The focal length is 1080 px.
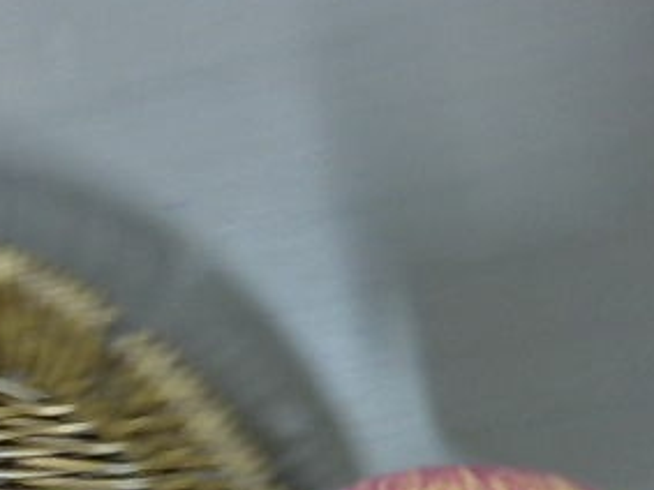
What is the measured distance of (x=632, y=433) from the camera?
10.28 inches

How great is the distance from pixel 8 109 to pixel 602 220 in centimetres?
15.0

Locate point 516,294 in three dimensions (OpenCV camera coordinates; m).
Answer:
(0.046, 0.012, 0.262)

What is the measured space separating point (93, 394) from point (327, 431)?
5.9cm

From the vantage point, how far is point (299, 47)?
265 millimetres

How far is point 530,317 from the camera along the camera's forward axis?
0.26 metres

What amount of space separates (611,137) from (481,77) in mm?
34

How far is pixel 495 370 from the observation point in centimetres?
26.5

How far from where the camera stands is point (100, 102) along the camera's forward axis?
0.27 m

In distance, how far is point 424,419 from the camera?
0.880ft

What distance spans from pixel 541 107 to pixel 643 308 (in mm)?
54

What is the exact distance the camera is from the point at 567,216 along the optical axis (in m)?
0.26

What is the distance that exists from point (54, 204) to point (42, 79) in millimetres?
31

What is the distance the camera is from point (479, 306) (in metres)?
0.26

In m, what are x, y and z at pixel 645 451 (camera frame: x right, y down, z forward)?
(0.078, 0.051, 0.261)

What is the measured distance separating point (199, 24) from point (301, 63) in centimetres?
2.7

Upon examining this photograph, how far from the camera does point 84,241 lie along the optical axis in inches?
10.90

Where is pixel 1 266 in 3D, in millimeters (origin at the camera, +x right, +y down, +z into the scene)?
(-74, 5, 247)
